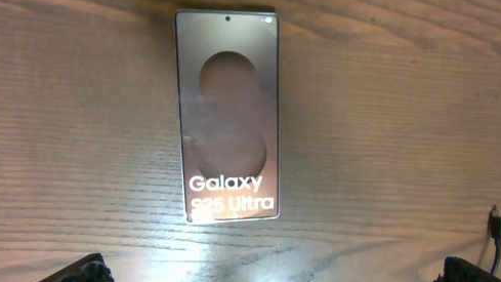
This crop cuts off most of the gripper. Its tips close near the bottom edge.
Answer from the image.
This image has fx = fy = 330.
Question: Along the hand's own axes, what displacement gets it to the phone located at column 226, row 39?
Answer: left by 0.043 metres, then up by 0.042 metres, then forward by 0.190 metres

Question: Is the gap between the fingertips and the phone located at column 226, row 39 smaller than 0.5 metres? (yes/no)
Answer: yes

